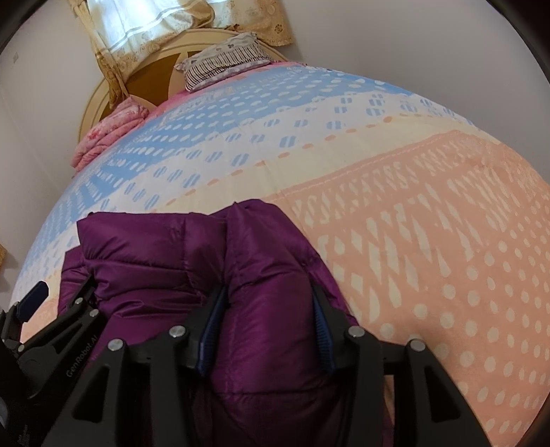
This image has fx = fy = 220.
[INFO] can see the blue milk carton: N
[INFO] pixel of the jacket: <149, 250>
